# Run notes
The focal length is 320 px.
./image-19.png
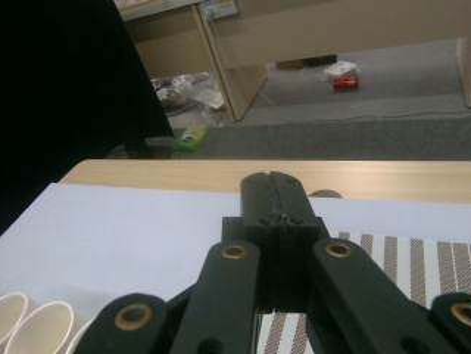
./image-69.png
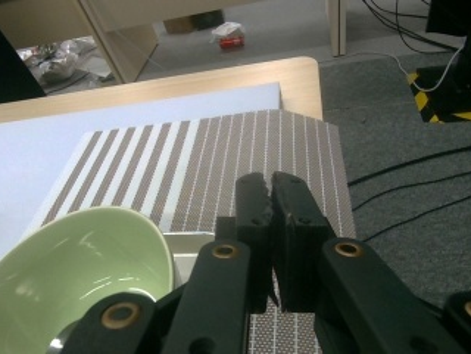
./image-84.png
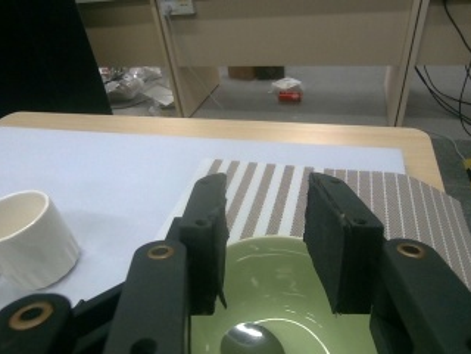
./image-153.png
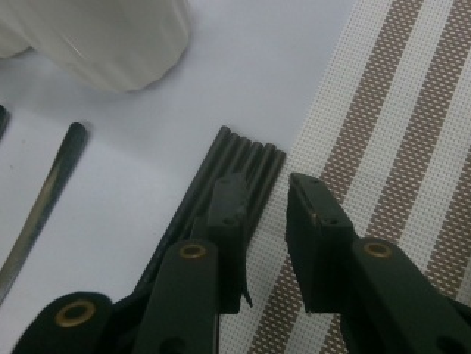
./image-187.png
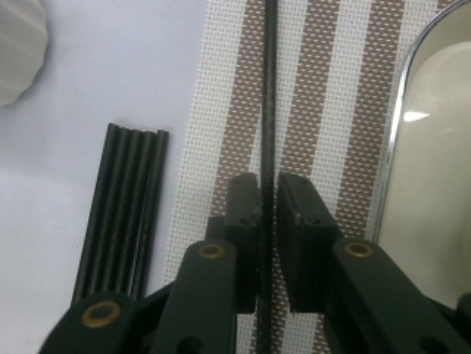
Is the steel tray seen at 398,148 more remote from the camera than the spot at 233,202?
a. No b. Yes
b.
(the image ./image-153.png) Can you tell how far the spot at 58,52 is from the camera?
0.1 meters
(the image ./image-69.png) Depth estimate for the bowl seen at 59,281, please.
0.2 meters
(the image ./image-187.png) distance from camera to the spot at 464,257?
0.1 meters
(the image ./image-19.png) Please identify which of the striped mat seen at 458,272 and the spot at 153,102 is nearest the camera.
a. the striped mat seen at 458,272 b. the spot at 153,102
a.
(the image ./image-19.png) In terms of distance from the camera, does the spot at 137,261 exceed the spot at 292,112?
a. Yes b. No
b.
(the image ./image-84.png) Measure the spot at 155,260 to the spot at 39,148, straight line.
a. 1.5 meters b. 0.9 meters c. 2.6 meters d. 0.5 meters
d.
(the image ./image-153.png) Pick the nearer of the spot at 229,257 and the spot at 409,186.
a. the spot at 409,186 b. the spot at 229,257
b.
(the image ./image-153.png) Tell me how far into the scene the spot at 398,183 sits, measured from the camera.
0.1 meters
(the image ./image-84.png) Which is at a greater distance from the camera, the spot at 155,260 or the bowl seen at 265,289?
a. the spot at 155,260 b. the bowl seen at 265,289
b.
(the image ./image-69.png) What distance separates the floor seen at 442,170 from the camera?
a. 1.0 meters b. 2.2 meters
a.
